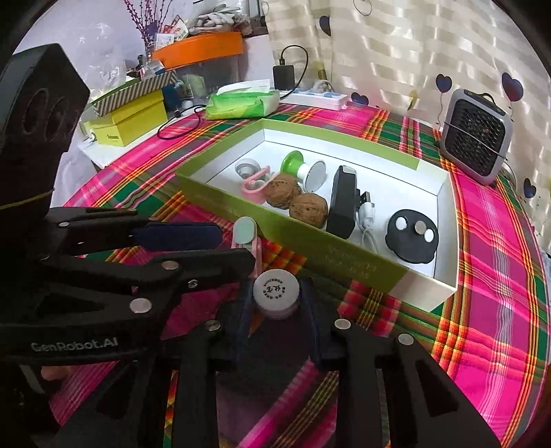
**The small round jar at 276,293 is how far from the camera? Roughly is fine. Reply in plain English.**
The distance from the camera to the small round jar at 276,293 comes out to 12 cm.

**please estimate depth for the spot at 207,203
Roughly is fine. Reply in plain English.**
The camera sees the spot at 207,203 at a depth of 18 cm.

**Range to the spot at 198,272? Roughly is fine. Reply in plain English.**
From where the picture was taken, the spot at 198,272 is about 9 cm away.

**Length of the straight line joining the small round jar at 276,293 and the spot at 392,88? Roughly is fine. Reply in plain English.**
The small round jar at 276,293 and the spot at 392,88 sit about 52 cm from each other.

**What depth does the camera see the spot at 349,293 at? Roughly is fine. Reply in plain English.**
The spot at 349,293 sits 13 cm from the camera.

**Farther one, the spot at 392,88 or the spot at 257,231? Reply in plain English.**
In this photo, of the spot at 392,88 and the spot at 257,231, the more distant one is the spot at 392,88.

**how much farther is the spot at 217,190 compared to the spot at 159,242
Roughly is fine. Reply in plain English.**
Behind the spot at 159,242, at a greater camera distance, sits the spot at 217,190, by 4 cm.

